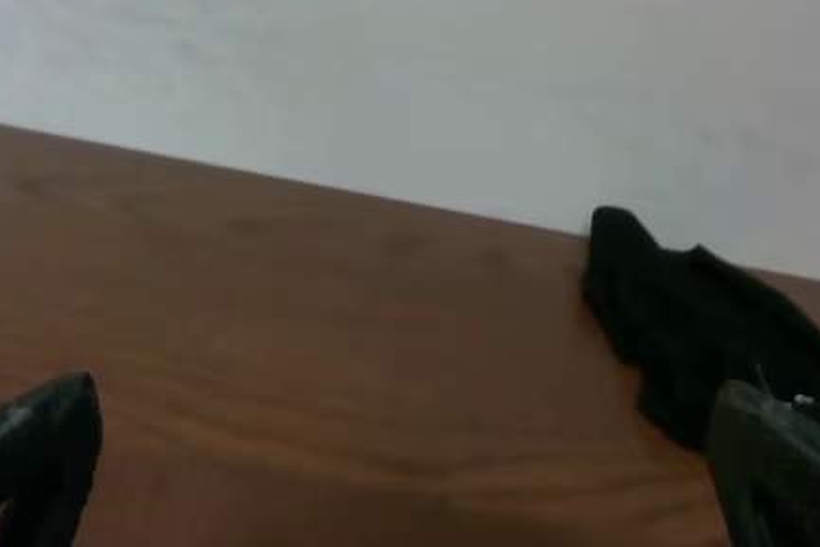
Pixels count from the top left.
The black garment at <700, 326>: how far in front of the fingers, along the direction the hand points?
31.2 cm.
What's the sideways correction so the jaws line up with the black garment at <700, 326>?
22.1 cm right.
